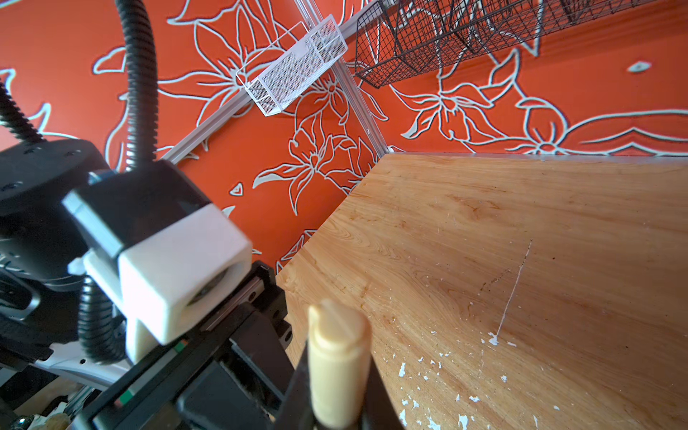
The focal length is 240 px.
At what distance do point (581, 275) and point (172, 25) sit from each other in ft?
2.972

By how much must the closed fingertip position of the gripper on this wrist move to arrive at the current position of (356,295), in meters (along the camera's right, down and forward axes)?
(0.046, 0.129, 0.438)

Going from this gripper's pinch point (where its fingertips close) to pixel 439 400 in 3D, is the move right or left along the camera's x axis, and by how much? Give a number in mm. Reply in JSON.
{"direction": "right", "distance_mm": 142}

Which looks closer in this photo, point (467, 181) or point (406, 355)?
point (406, 355)

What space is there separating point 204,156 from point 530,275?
2.435 ft

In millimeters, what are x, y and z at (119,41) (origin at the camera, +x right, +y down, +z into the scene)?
(-473, -342, 526)

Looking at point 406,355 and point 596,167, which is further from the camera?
point 596,167

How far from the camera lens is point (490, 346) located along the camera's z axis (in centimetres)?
33.7

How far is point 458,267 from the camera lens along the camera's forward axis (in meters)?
0.441

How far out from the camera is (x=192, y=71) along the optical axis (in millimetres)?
601

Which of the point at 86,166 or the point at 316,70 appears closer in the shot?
the point at 86,166

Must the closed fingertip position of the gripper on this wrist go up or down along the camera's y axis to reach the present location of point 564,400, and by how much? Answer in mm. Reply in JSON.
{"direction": "down", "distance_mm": 149}

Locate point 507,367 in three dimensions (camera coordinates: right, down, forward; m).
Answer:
(0.223, 0.194, 0.313)

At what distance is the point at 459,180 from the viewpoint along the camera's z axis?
1.941ft

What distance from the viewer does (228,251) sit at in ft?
0.249

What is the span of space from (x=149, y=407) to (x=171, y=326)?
0.201ft

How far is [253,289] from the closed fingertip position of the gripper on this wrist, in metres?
0.078

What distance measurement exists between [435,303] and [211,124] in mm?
648

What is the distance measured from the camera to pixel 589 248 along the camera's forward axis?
0.349m

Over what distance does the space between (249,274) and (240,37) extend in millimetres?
701

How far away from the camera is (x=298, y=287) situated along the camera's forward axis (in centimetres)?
66.5

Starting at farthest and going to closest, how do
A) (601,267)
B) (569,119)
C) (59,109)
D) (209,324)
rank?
(59,109), (569,119), (601,267), (209,324)

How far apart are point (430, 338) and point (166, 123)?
72.1cm

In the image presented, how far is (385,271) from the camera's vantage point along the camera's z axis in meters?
0.531

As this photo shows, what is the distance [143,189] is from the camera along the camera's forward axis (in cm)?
7.6

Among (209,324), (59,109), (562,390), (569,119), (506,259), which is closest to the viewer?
(209,324)

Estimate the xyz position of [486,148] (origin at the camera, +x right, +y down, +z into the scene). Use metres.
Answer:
(0.384, -0.143, 0.617)
